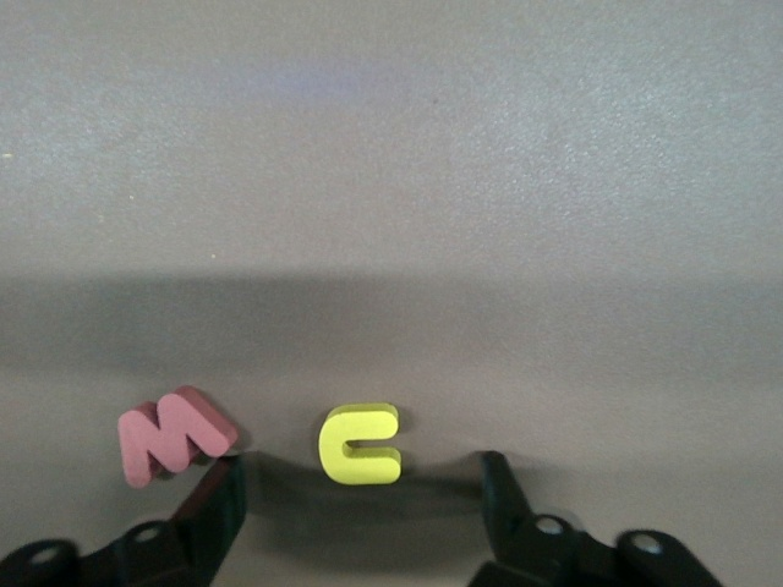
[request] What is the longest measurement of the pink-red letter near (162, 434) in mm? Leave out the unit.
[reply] 34
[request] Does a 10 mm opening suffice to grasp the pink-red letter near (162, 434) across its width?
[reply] Nope
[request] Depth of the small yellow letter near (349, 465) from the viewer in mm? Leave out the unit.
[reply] 142
